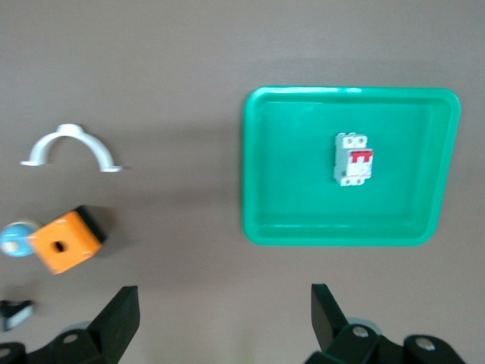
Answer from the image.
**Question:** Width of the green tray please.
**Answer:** Roughly 33.6 cm.

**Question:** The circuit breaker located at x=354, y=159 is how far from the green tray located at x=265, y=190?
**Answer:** Roughly 15.8 cm.

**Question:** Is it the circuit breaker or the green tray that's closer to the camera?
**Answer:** The circuit breaker.

